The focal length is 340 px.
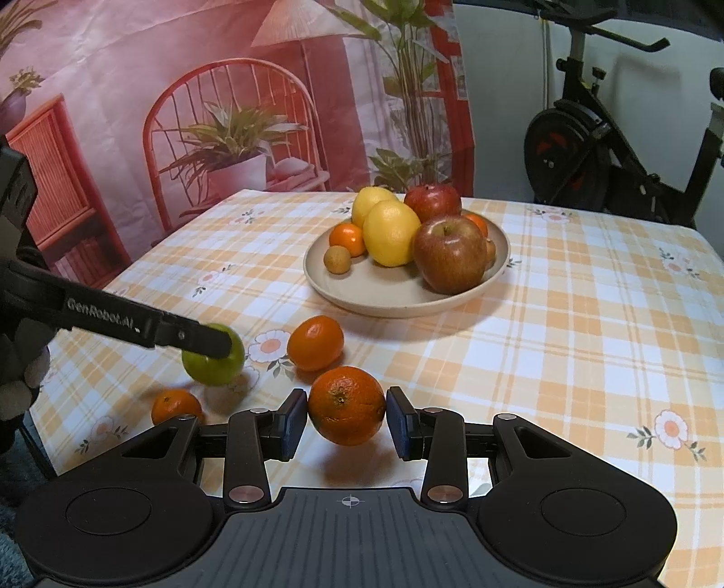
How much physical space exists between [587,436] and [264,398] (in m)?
0.216

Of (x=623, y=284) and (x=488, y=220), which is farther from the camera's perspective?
(x=488, y=220)

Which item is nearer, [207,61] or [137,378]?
[137,378]

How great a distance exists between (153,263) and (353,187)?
22.18 inches

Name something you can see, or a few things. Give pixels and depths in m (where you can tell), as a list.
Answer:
- printed curtain [204, 113]: 0.586 m
- small tangerine [175, 407]

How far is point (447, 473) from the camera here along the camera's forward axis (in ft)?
0.204

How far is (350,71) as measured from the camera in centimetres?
66.7

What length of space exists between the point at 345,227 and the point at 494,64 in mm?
1314

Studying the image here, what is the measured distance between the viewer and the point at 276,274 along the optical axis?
1.192 feet

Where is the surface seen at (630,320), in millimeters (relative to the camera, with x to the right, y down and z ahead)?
(234, 4, 205)

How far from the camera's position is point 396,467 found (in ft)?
0.574

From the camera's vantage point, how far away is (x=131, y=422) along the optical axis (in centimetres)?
23.3

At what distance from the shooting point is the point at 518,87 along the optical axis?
108.1 cm

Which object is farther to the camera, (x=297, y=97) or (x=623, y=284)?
(x=297, y=97)

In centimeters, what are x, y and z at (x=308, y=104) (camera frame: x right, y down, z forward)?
(-9.0, -49.9, 67.8)

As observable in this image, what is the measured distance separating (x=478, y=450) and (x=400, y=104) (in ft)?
3.017

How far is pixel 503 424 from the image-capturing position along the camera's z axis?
8.1cm

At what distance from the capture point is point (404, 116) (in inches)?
31.08
